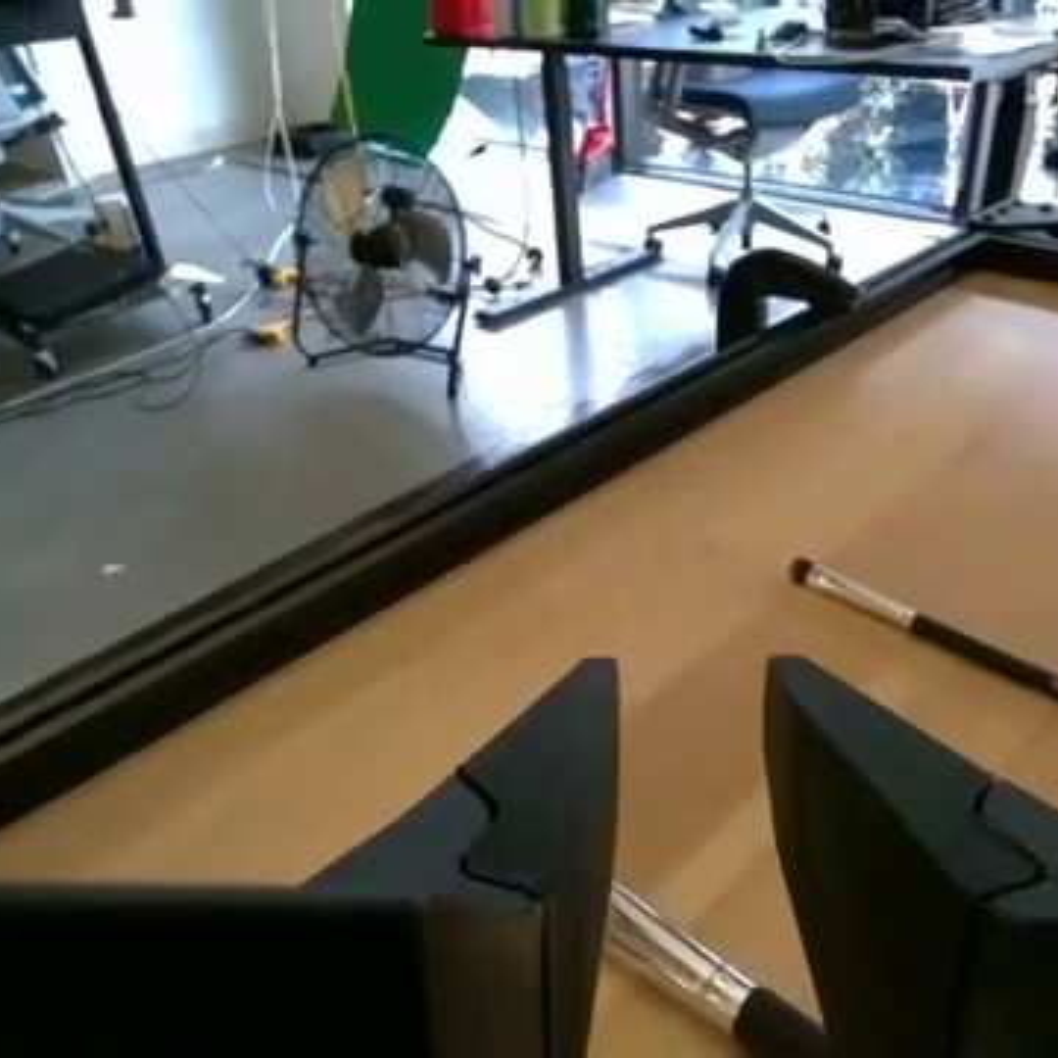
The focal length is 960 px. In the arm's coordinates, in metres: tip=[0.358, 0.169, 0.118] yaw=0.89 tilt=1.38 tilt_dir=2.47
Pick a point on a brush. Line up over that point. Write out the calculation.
Brush: at (683, 965)
Spot straight below the gripper: below the image
Error right in the image ≈ 0.006 m
Error up in the image ≈ 0.051 m
Image right, in the arm's axes = (cos(yaw), sin(yaw)) = (cos(0.89), sin(0.89)) = (0.629, 0.777)
Image up, in the arm's axes = (-sin(yaw), cos(yaw)) = (-0.777, 0.629)
Move = error right × image right + error up × image up = 0.006 × (0.629, 0.777) + 0.051 × (-0.777, 0.629) = (-0.036, 0.037) m
Target = tip + move = (0.358, 0.169) + (-0.036, 0.037) = (0.322, 0.206) m
Length of the move = √((-0.036)² + 0.037²) = 0.052 m
Lined up to begin with (within 0.02 m)? 0.052 ≥ 0.02, so no
